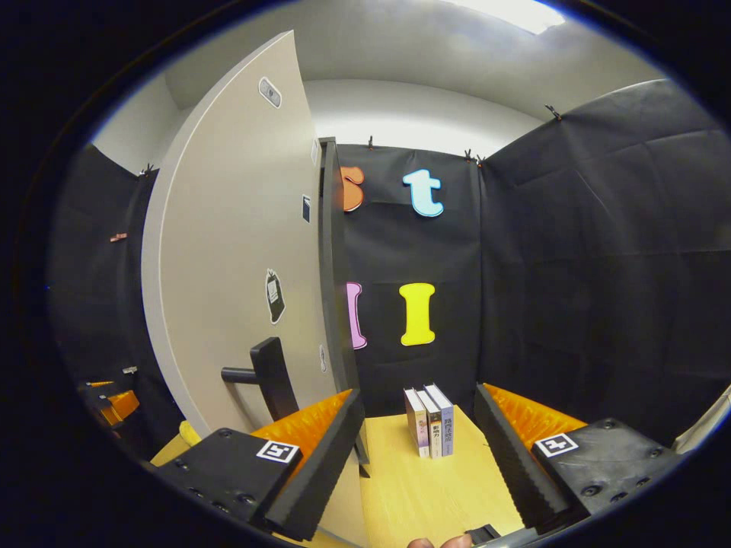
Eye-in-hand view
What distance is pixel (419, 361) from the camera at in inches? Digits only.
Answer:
38.8
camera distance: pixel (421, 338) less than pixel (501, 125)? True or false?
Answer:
true
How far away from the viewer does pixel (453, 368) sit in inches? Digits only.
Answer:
39.3
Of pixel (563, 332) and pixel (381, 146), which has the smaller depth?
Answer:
pixel (563, 332)
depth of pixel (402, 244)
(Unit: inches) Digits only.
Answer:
39.7
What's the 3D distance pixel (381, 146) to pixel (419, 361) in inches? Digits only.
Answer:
45.4
